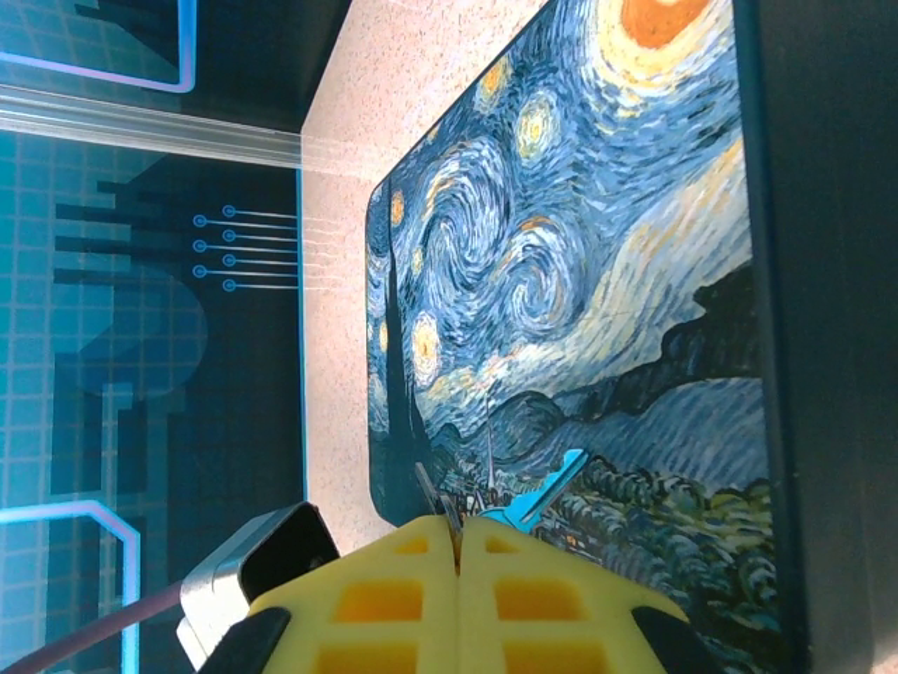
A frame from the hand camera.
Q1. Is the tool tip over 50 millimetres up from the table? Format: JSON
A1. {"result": true}

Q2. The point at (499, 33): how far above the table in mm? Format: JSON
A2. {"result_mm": 0}

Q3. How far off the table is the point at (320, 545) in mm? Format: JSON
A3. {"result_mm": 100}

